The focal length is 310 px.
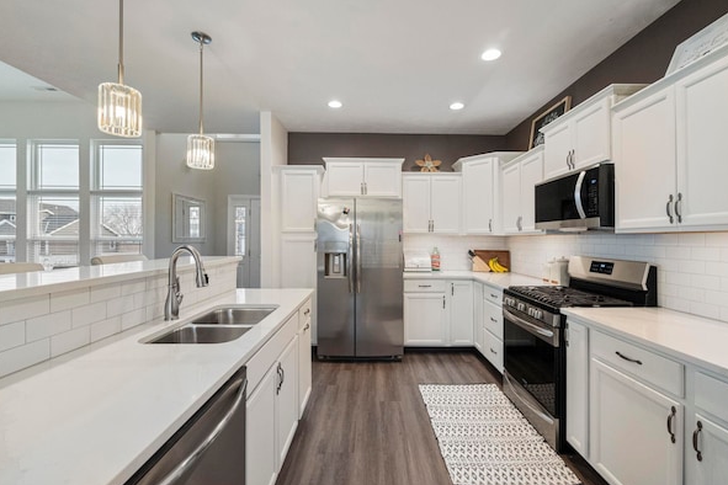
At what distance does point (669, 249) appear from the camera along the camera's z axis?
6.12 feet

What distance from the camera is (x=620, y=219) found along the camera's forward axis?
1.88 m

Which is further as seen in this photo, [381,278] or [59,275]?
[381,278]

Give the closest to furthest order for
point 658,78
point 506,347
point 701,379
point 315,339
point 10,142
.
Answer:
point 701,379, point 658,78, point 506,347, point 315,339, point 10,142

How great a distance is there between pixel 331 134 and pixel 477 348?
3.24m

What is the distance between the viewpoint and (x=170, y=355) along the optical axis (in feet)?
3.75

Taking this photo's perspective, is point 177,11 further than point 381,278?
No

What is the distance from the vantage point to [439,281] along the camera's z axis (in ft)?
12.0

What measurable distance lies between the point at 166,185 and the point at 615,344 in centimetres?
602

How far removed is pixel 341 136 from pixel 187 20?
7.63 ft

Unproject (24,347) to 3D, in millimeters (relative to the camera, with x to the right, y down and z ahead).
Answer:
(-1066, 330, 1006)

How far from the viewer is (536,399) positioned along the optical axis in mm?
2147

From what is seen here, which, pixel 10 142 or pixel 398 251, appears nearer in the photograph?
pixel 398 251

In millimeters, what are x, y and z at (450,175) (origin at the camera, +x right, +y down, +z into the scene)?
(1087, -845, 3908)

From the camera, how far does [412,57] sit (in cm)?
245

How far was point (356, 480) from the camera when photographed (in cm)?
176

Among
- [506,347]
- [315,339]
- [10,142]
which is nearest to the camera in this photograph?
[506,347]

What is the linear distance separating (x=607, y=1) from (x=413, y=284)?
9.20 ft

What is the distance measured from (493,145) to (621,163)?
2591 mm

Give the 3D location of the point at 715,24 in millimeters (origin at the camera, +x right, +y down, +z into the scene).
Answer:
(1817, -1131, 1579)

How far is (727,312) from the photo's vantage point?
1.55 m

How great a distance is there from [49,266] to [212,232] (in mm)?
2521

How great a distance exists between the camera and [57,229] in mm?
4845
